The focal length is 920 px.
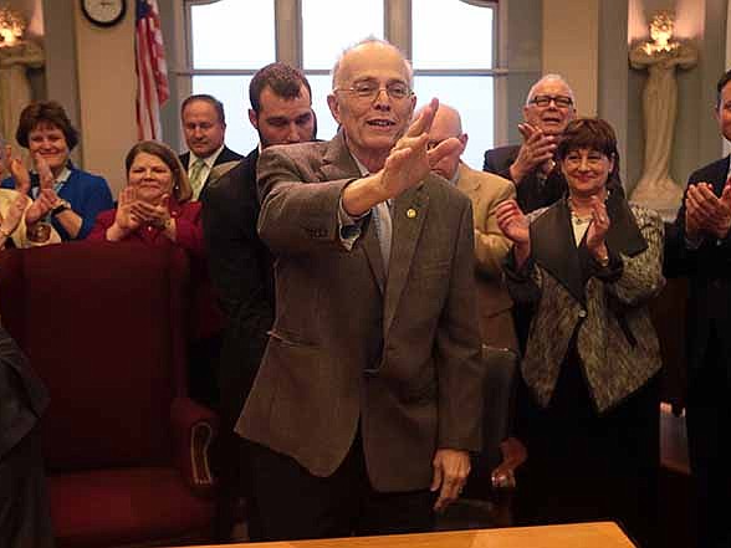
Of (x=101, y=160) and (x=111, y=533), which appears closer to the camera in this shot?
(x=111, y=533)

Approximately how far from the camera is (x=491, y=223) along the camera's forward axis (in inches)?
115

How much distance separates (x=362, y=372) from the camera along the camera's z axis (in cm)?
182

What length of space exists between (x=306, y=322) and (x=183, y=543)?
1.04 m

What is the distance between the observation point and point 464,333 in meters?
1.90

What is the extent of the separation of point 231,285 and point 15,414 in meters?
0.63

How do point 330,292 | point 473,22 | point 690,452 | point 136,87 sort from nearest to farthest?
point 330,292, point 690,452, point 136,87, point 473,22

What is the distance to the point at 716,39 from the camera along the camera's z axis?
24.7 feet

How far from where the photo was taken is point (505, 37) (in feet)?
26.2

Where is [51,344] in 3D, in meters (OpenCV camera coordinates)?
(-0.92, 0.21, 2.72)

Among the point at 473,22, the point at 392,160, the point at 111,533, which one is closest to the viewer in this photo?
the point at 392,160

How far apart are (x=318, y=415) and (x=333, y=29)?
21.9ft

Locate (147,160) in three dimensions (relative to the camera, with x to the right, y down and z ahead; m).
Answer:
(-0.72, -0.37, 3.04)

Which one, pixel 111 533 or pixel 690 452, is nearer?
pixel 111 533

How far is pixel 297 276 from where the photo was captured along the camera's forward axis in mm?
1808

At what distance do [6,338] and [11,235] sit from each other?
796 mm

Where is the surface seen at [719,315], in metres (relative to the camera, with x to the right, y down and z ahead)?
(1.02, 0.12, 2.67)

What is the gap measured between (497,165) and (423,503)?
1871 mm

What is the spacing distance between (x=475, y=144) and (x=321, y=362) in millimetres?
6605

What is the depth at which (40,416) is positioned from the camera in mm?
2426

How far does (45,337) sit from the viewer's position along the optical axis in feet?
8.90

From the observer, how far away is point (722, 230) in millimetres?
2577

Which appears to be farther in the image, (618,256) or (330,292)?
(618,256)
